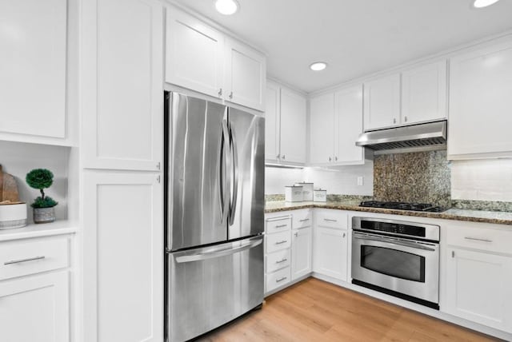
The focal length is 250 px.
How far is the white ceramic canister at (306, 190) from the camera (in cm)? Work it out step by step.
Opposite edges: (304, 182), (304, 201)
Actual size ≈ 28.8 cm
Size in pixels = 201 - 182 = 19 px
Depth = focal length * actual size / size in pixels = 250 * 28.8 / 19 = 378.9 cm
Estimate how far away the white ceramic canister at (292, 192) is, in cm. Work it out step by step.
Opposite edges: (284, 194), (303, 194)
Actual size ≈ 24.7 cm
Size in pixels = 303 - 284 = 19 px
Depth = focal length * actual size / size in pixels = 250 * 24.7 / 19 = 325.0 cm
